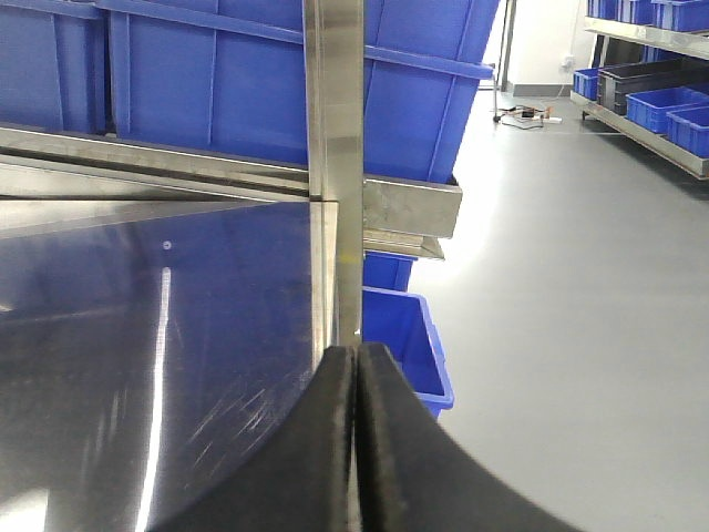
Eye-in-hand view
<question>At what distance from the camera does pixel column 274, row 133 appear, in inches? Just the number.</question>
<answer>27.8</answer>
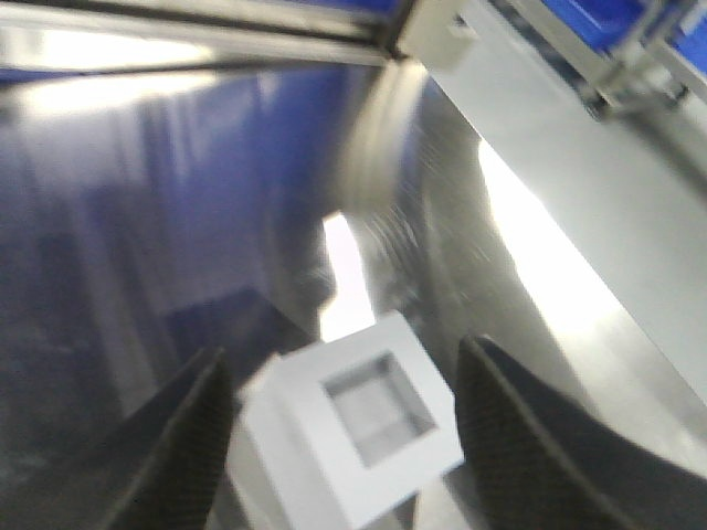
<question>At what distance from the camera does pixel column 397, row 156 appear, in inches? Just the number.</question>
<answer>21.9</answer>
